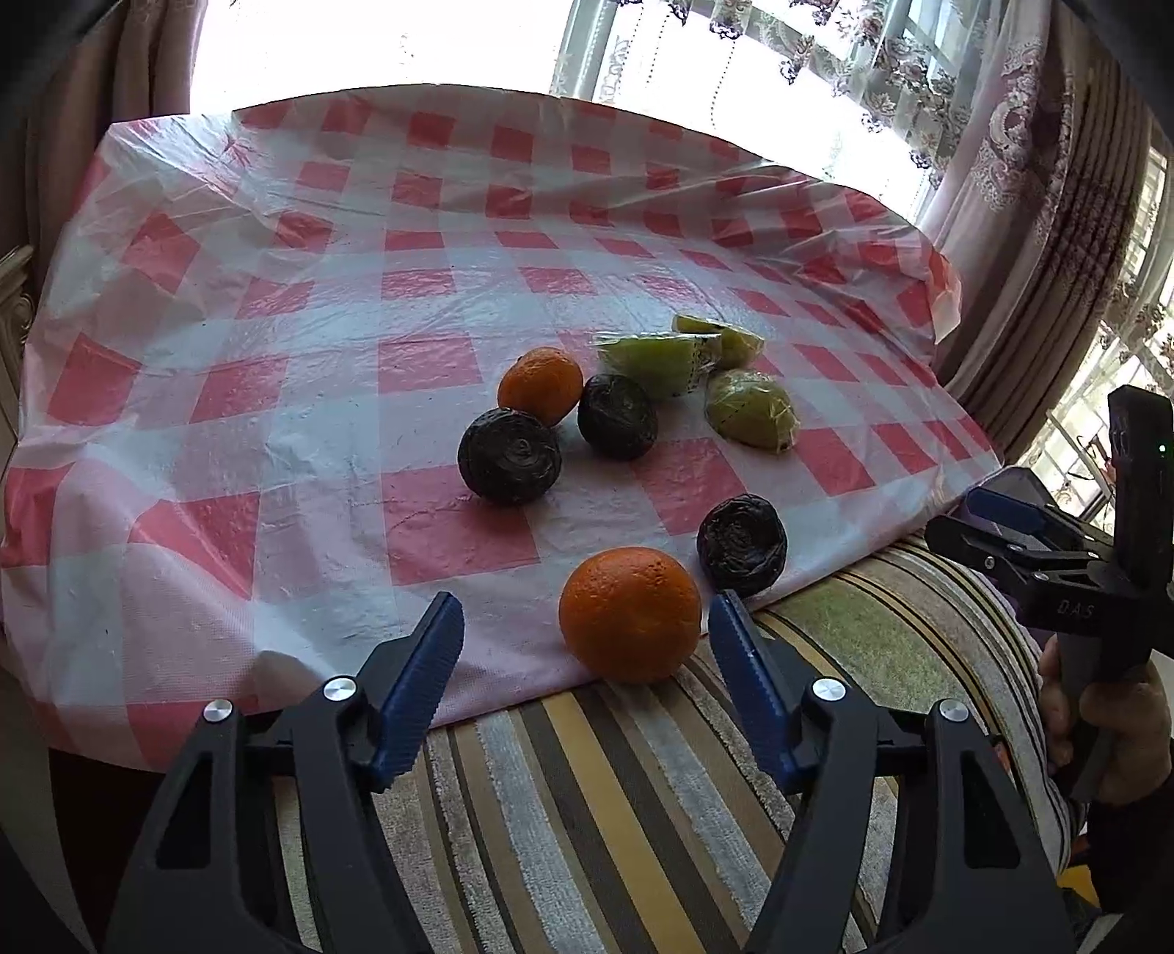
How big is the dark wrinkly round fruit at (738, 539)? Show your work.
True span ≈ 3.9 cm
Edges: (720, 502), (764, 590)
Span in the image = sqrt((764 - 720)^2 + (590 - 502)^2) = 98 px
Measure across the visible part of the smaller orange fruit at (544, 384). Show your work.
True span ≈ 3.4 cm
Edges: (508, 369), (579, 398)
Span in the image = sqrt((579 - 508)^2 + (398 - 369)^2) = 77 px
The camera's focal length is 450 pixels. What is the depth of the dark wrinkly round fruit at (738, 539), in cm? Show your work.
Depth = focal length * true span / span in the image = 450 * 3.9 / 98 = 17.9 cm
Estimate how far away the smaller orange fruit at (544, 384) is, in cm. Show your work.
Depth = focal length * true span / span in the image = 450 * 3.4 / 77 = 19.9 cm
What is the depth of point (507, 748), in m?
0.117
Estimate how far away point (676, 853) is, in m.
0.088
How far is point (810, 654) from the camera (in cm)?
14.4
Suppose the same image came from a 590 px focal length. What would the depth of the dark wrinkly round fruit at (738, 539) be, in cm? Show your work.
Depth = focal length * true span / span in the image = 590 * 3.9 / 98 = 23.5 cm
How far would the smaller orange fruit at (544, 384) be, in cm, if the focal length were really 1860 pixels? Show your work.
Depth = focal length * true span / span in the image = 1860 * 3.4 / 77 = 82.1 cm
